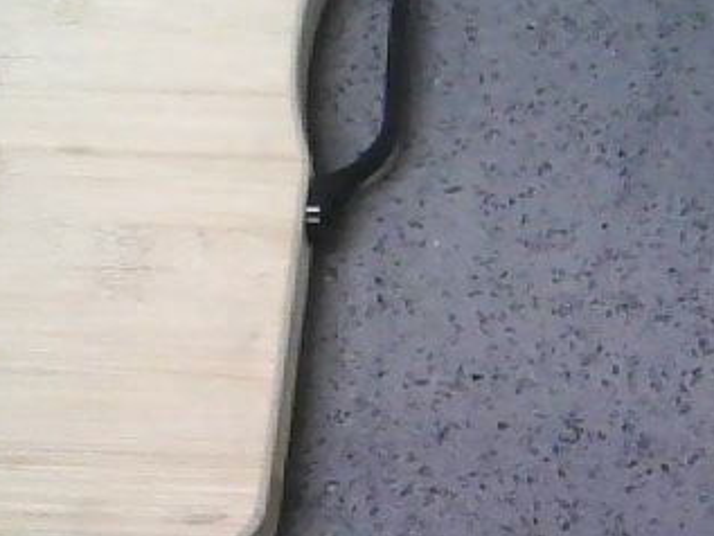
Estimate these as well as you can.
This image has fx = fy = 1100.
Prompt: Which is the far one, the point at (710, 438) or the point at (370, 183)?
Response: the point at (370, 183)

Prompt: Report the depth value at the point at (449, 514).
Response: 25.4 cm

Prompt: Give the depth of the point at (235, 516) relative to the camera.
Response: 24.1 cm

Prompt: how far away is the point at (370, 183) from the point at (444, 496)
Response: 9.0 cm

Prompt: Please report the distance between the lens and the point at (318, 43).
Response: 32.5 cm

